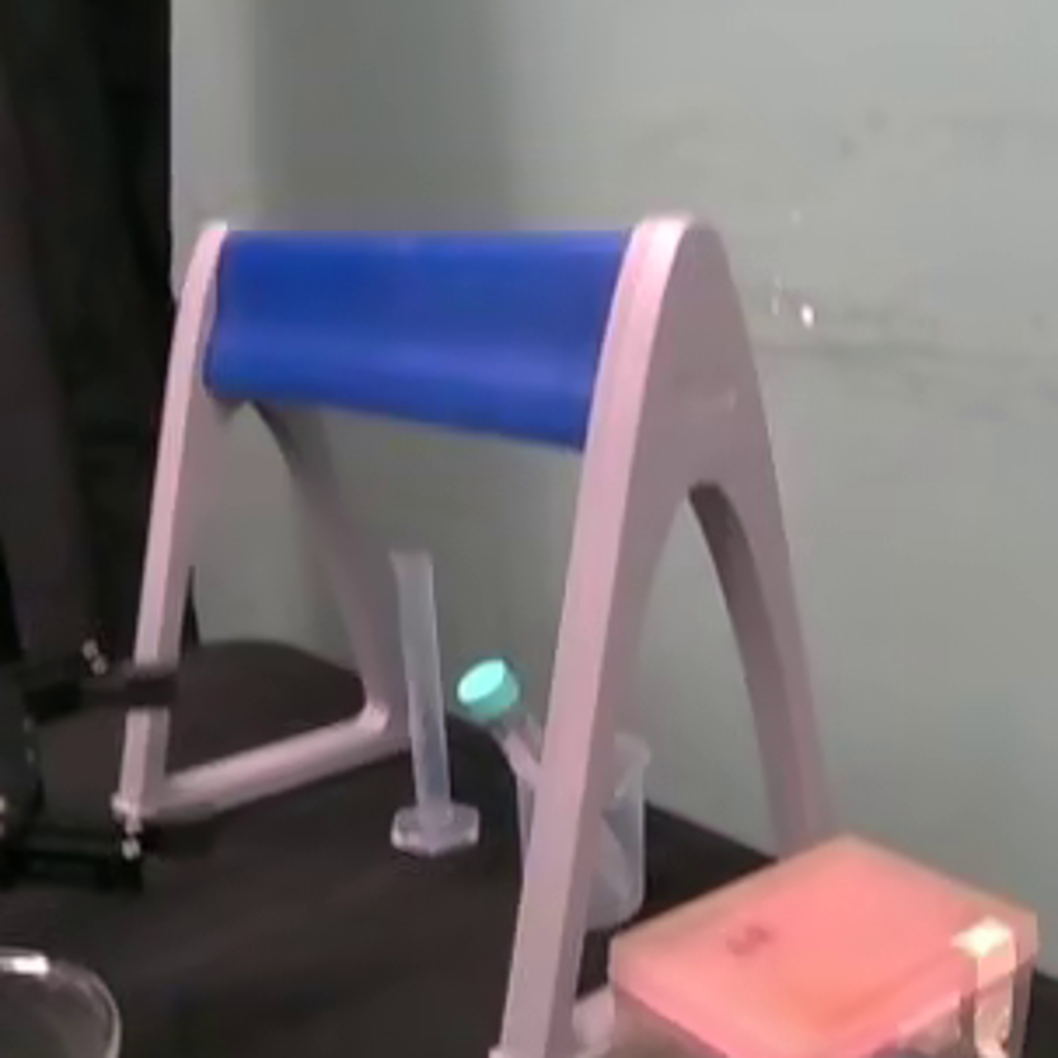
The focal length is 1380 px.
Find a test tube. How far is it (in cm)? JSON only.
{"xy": [431, 829], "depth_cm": 63.7}
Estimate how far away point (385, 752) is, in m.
0.73
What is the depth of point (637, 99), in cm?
92.0
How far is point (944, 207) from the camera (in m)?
0.76
